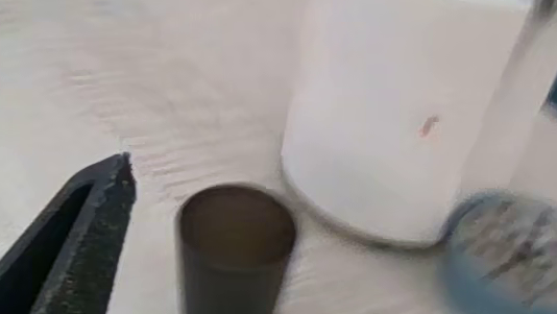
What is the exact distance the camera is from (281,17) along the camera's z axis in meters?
0.93

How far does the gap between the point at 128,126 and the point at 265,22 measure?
0.29 meters

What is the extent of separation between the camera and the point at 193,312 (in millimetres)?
448

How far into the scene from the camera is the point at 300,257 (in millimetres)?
571

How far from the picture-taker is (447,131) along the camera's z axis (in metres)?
0.51

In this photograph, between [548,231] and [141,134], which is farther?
[141,134]

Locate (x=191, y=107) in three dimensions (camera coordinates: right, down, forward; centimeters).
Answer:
(-9.3, -5.2, 74.1)

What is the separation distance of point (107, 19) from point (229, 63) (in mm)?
180

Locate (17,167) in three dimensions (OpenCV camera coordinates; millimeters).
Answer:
(-238, 10, 629)

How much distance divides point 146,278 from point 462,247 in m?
0.26

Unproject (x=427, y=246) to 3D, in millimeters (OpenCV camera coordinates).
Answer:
(131, 79, 587)

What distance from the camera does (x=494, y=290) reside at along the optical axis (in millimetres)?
507

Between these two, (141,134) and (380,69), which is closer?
(380,69)

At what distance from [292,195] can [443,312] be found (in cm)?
17.9

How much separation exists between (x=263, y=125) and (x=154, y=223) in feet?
0.63

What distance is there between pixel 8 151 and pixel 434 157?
39.5 cm

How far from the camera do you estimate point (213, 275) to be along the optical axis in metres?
0.41

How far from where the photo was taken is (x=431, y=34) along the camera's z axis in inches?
18.67

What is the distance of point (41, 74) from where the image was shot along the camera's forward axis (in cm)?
76.4

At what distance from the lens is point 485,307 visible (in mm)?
520
